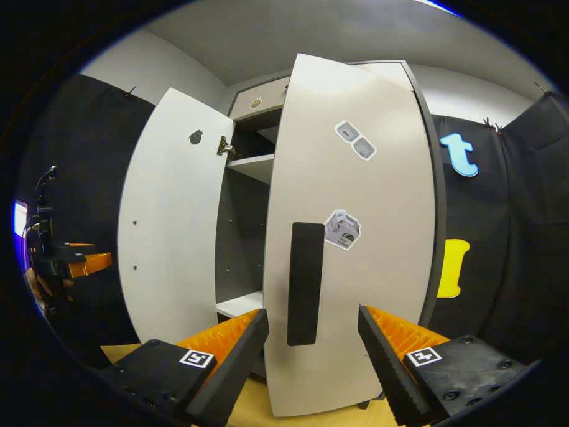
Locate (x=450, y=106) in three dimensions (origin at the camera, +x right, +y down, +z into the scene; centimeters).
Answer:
(92.2, -73.8, 67.8)

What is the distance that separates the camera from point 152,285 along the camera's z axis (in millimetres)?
319

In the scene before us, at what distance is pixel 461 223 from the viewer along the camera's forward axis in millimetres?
605

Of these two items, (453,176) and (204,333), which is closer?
(204,333)

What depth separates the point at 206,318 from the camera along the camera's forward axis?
0.420m

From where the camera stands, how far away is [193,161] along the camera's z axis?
1.369ft

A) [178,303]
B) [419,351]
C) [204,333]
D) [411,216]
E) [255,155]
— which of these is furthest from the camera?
[255,155]

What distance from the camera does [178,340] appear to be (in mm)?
335

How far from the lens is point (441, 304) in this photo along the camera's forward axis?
0.587m

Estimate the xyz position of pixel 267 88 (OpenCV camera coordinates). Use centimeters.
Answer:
(-6.5, -41.8, 47.7)

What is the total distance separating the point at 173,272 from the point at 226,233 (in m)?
0.196

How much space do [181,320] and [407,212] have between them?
52.4 cm

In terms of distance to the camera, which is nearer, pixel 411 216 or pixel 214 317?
pixel 411 216

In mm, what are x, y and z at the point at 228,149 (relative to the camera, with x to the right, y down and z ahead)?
(-156, -196, 503)

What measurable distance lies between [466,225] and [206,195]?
0.987 meters

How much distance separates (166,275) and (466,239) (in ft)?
3.478

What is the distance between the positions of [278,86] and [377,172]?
0.421 metres

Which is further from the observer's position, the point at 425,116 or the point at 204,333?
the point at 425,116

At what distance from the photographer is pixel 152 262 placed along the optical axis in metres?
0.328

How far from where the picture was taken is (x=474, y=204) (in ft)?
1.904

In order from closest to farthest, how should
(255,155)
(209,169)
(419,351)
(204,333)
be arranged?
1. (419,351)
2. (204,333)
3. (209,169)
4. (255,155)

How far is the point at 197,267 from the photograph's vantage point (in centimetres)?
42.6

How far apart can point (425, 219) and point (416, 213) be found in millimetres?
18
